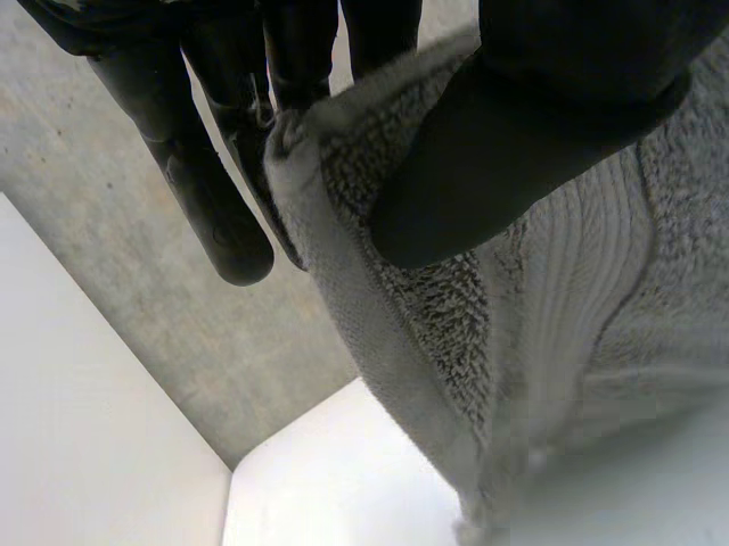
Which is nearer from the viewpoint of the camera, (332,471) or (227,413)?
(332,471)

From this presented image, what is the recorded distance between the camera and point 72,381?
0.519 meters

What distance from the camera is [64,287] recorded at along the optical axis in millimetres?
619

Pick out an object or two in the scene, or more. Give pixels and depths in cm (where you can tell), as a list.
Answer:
- towel (570,342)
- white table (332,490): 53.7 cm

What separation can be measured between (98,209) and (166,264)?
0.399 feet

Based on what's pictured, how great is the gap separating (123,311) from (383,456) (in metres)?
0.446

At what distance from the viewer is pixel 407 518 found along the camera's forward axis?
43.4cm

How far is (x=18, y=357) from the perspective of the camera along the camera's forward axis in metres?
0.466

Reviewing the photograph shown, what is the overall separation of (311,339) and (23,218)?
45.2 centimetres

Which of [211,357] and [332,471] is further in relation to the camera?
[211,357]

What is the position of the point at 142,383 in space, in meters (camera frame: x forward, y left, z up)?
(0.653, 0.327, -0.158)

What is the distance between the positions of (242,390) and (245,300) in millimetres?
152

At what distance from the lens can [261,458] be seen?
705mm

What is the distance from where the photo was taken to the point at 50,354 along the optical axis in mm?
513

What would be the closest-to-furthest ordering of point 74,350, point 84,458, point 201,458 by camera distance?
point 84,458, point 74,350, point 201,458

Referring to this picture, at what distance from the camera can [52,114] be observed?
616mm

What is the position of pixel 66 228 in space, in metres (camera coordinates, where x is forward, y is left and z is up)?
(0.643, 0.433, 0.071)

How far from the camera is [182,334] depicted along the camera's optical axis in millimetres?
701
